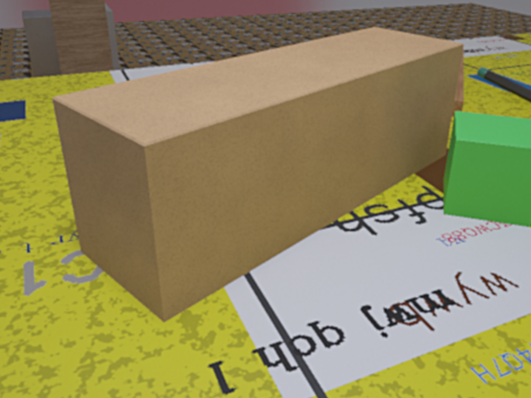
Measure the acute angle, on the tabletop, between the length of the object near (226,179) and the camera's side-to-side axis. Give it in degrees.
44
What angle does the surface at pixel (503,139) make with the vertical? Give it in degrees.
88
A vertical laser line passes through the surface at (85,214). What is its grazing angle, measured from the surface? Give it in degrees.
0
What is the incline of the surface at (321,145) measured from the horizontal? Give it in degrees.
90
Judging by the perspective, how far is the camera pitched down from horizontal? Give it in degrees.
29
